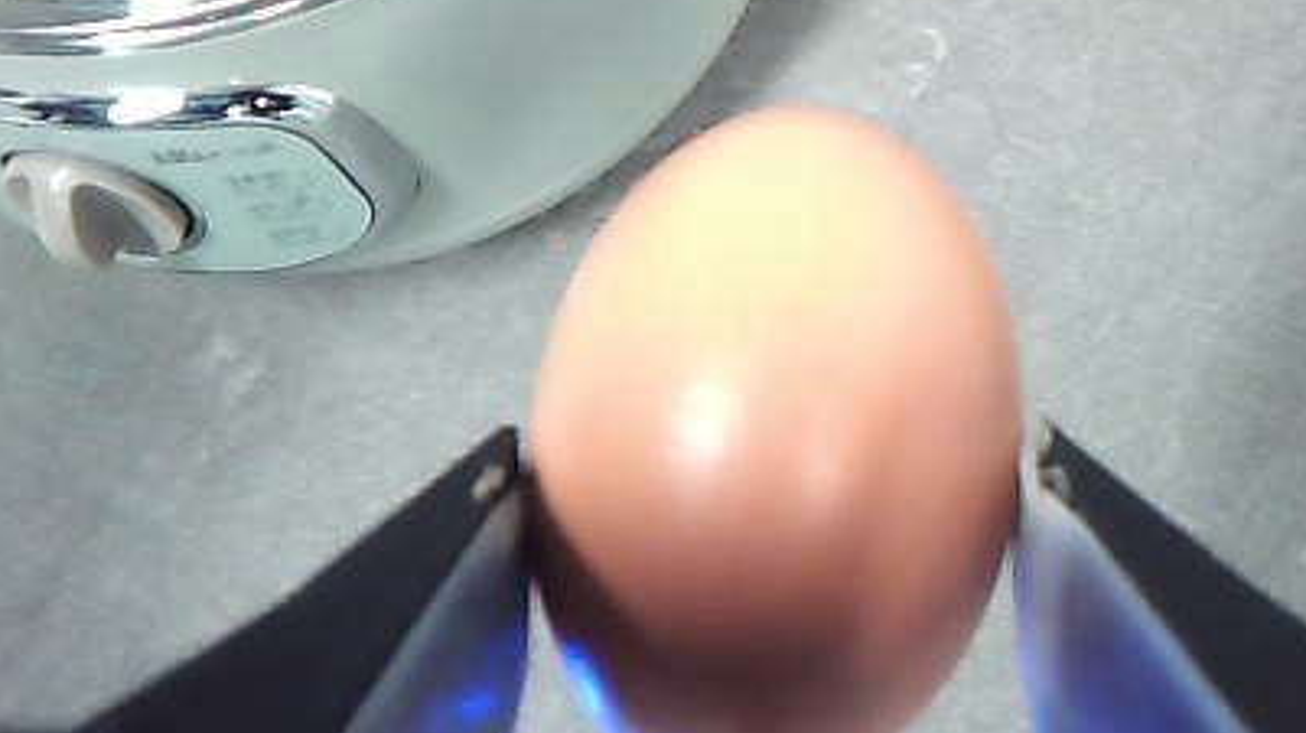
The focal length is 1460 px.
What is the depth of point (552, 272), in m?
0.401
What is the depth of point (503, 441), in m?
0.127
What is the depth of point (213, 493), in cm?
38.4
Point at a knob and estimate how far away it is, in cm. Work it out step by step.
Pixel: (92, 216)
Opposite edges: (17, 210), (187, 210)
Size in the image = 187 − 17 = 170 px
Physical size ≈ 3.7 cm
Depth = focal length × physical size ÷ size in the image = 1460 × 3.7 ÷ 170 = 31.8 cm
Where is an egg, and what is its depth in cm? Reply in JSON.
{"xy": [783, 399], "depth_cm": 10.6}
